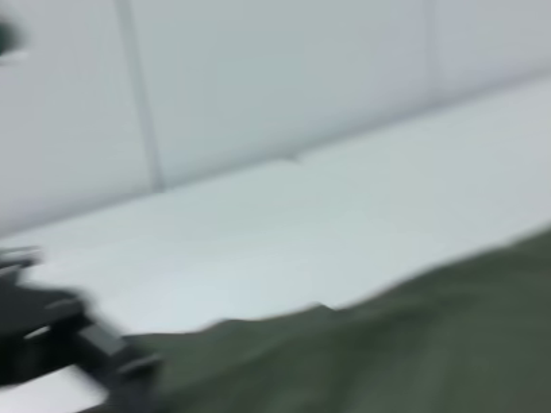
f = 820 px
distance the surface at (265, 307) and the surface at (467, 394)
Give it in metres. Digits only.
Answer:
0.176
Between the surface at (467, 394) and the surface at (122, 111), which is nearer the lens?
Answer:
surface at (467, 394)
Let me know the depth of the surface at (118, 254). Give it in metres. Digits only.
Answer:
0.739
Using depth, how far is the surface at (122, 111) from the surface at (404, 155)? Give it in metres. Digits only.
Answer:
0.304
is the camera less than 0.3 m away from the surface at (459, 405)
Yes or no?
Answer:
No
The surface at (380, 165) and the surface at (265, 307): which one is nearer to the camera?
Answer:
surface at (265, 307)
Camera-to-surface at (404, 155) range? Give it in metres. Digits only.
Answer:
0.865
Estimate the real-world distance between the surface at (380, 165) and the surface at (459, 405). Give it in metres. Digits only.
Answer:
0.392
